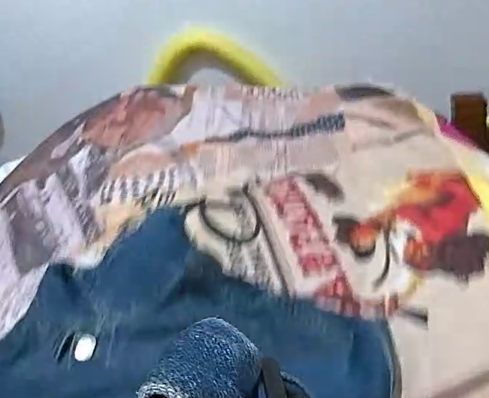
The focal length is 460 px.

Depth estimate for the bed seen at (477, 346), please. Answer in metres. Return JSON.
{"result_m": 0.315}
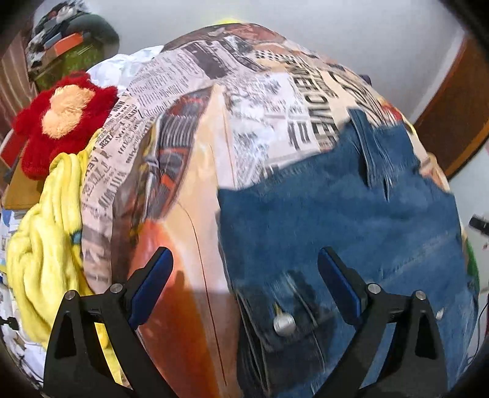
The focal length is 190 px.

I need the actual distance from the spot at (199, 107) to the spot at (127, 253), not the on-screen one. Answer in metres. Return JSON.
{"result_m": 0.232}
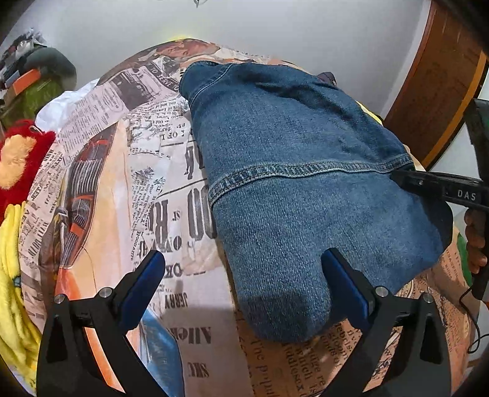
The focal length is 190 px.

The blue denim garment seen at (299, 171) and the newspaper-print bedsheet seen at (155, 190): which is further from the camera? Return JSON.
{"result": "newspaper-print bedsheet"}
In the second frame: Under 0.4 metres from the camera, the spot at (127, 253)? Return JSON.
{"result": true}
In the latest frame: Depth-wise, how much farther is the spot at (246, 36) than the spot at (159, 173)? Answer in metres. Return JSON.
{"result_m": 0.729}
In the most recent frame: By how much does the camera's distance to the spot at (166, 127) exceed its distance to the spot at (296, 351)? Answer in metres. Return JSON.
{"result_m": 0.142}
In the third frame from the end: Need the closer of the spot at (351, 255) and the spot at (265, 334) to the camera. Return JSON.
{"result": "spot at (265, 334)"}
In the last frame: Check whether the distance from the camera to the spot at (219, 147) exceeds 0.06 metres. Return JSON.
{"result": true}
